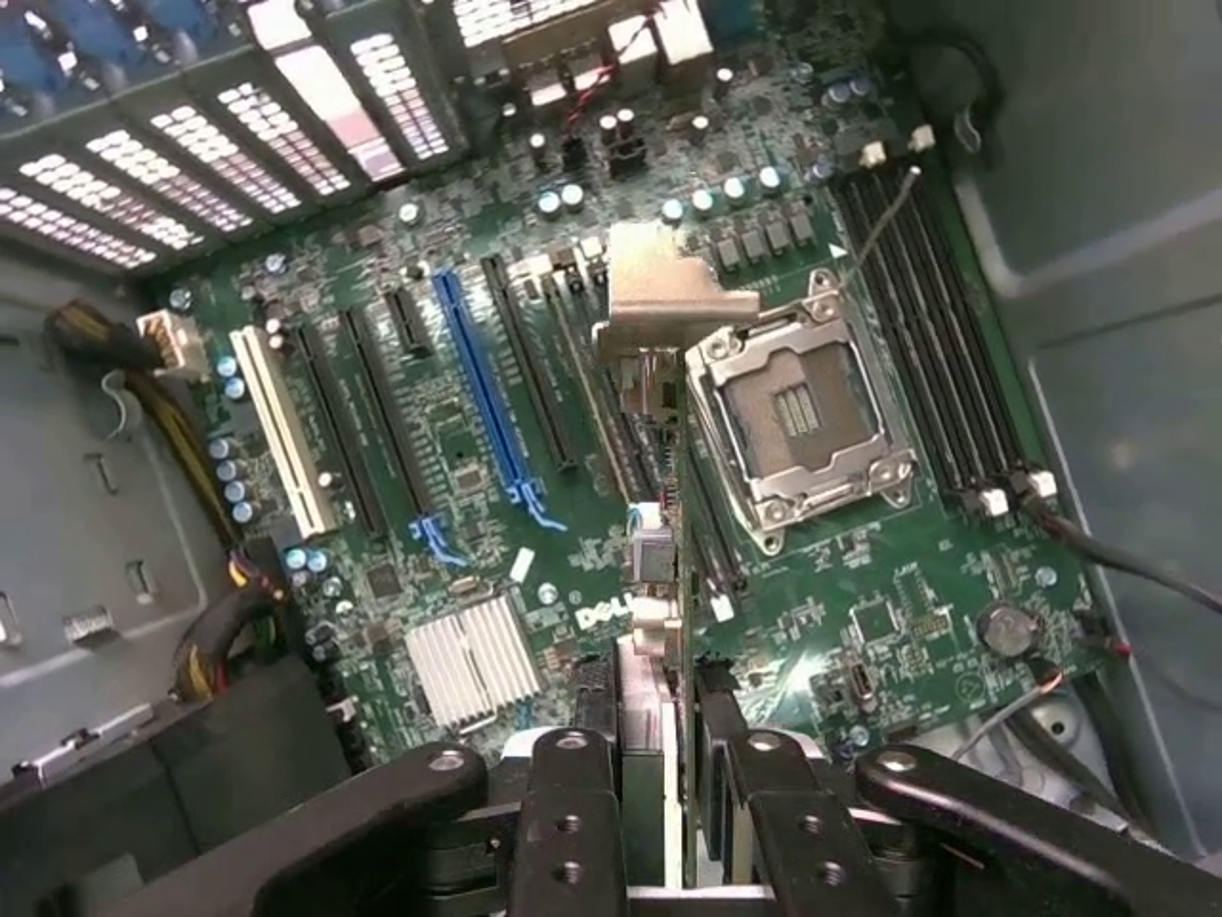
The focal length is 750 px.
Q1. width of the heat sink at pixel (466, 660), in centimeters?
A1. The span of the heat sink at pixel (466, 660) from edge to edge is 4.3 cm.

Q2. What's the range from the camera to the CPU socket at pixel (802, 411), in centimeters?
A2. Measured from the camera, the CPU socket at pixel (802, 411) is 30.1 cm away.

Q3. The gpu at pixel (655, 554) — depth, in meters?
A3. Measured from the camera, the gpu at pixel (655, 554) is 0.149 m away.

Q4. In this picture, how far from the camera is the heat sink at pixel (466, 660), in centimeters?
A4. Relative to the camera, the heat sink at pixel (466, 660) sits at a depth of 29.7 cm.

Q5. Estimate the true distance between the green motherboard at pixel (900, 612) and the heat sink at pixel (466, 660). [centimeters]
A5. As the crow flies, the green motherboard at pixel (900, 612) to the heat sink at pixel (466, 660) is 17.6 cm.

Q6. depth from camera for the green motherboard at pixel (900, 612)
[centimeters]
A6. Looking through the camera, the green motherboard at pixel (900, 612) is about 30.5 cm away.

